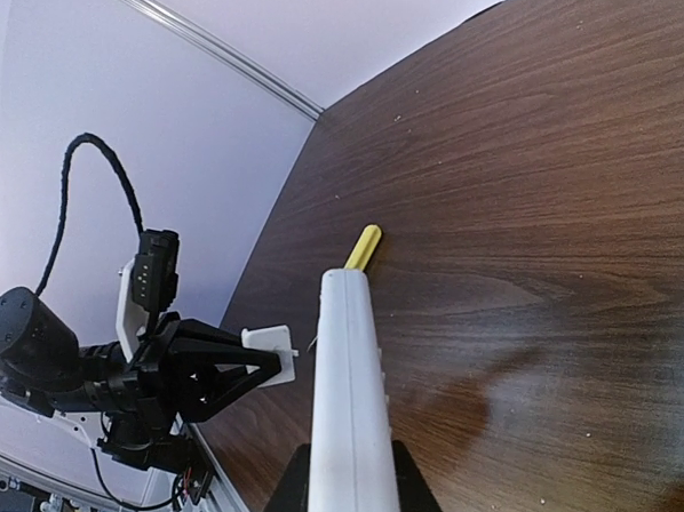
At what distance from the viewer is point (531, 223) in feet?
0.832

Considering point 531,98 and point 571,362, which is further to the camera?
point 531,98

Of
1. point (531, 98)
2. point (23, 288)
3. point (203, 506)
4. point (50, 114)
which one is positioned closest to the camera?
point (23, 288)

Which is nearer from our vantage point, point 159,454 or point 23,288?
point 23,288

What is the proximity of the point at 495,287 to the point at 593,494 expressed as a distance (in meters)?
0.153

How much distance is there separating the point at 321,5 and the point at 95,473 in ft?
3.364

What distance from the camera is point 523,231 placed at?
25.7cm

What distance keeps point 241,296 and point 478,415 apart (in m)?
0.539

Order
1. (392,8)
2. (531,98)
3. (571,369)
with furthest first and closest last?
(392,8)
(531,98)
(571,369)

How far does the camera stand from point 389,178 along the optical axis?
453 millimetres

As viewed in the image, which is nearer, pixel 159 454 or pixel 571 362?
pixel 571 362

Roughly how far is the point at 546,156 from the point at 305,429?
324mm

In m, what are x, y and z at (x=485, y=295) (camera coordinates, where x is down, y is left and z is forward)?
(0.028, -0.101, 0.260)

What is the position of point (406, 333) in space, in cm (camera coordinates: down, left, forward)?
(6.3, -5.2, 30.8)

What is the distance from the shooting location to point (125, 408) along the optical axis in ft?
0.823

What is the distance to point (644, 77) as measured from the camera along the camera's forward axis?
20.7 centimetres

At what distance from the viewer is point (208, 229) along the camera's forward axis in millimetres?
770

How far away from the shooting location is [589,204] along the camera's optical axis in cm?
21.8

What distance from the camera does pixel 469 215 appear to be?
0.312 metres

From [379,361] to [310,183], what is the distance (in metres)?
0.600

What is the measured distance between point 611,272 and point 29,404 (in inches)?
17.44

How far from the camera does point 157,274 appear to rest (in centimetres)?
24.0

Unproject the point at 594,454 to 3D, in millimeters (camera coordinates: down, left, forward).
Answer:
(100, -126, 148)
